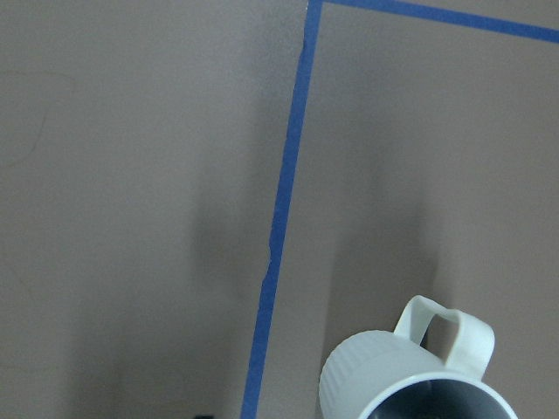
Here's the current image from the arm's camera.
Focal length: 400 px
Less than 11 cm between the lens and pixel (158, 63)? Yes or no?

No

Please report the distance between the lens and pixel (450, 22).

29 cm.

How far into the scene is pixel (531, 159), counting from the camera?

I'd estimate 28 cm.

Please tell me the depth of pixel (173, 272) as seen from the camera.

Roughly 27 cm.

